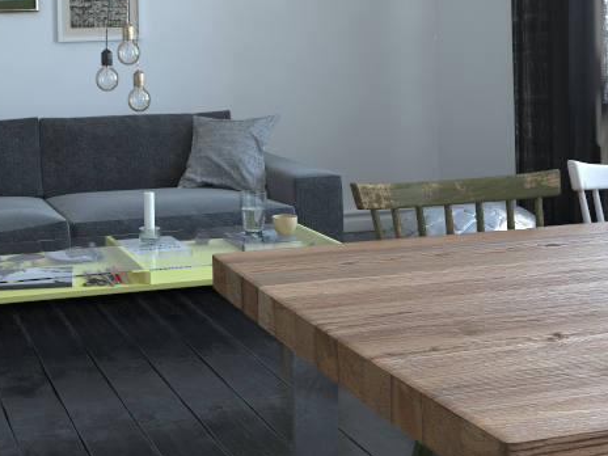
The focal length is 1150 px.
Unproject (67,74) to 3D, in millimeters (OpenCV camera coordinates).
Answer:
(-1178, -759, 5653)

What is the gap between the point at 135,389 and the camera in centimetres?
370

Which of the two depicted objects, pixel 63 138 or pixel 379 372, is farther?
pixel 63 138

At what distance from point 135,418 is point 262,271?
1.58 meters

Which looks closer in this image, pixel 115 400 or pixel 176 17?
pixel 115 400

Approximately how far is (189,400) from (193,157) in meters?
2.00

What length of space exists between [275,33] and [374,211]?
389 cm

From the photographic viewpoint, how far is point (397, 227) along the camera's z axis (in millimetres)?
2305

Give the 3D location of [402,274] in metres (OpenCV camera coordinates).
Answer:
(0.16, 0.07, 1.97)

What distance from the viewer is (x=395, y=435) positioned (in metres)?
3.32

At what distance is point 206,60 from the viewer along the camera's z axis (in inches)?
232

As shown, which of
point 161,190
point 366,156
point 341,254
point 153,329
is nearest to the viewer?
point 341,254

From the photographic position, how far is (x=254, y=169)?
17.3ft

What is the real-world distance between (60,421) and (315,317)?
1899 mm

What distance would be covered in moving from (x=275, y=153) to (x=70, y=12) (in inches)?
52.1

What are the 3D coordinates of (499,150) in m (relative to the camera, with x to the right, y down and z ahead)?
(0.97, -0.39, 5.86)

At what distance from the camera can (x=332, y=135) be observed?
20.4ft

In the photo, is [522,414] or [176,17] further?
[176,17]

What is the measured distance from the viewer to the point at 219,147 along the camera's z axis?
17.5 ft

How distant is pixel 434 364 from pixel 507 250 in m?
0.73

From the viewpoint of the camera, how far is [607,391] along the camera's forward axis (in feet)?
4.48

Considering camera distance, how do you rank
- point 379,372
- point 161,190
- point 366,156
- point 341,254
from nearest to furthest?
point 379,372 → point 341,254 → point 161,190 → point 366,156

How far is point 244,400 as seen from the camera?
11.8ft
